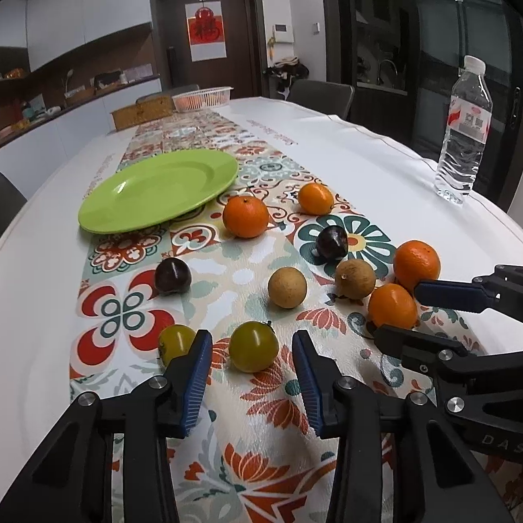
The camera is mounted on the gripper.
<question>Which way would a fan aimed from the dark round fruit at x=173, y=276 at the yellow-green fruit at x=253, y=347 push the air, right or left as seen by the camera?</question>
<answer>Right.</answer>
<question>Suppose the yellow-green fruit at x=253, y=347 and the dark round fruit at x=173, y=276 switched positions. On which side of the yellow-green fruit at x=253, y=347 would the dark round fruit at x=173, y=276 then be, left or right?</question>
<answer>Right.</answer>
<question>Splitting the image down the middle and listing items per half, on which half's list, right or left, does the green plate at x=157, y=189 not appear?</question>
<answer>Right.</answer>
